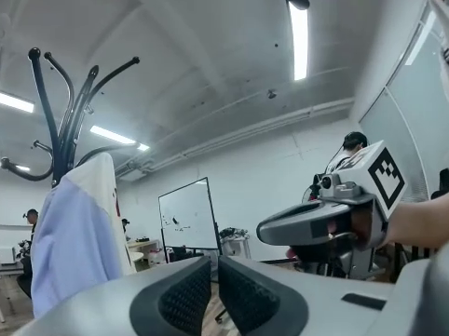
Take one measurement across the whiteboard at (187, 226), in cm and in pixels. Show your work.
Real span ~ 87.1 cm
Edge pixels: (182, 187), (191, 248)
Span in pixels = sqrt((191 - 182)**2 + (248 - 187)**2) = 62 px
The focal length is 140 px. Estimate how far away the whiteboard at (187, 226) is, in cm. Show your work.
Distance = focal length * real span / span in pixels = 140 * 87.1 / 62 = 196.7 cm
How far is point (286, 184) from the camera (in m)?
2.618
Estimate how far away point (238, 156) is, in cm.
314.7
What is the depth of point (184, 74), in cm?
213.2
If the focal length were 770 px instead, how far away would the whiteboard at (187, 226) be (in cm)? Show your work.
Distance = focal length * real span / span in pixels = 770 * 87.1 / 62 = 1081.7 cm
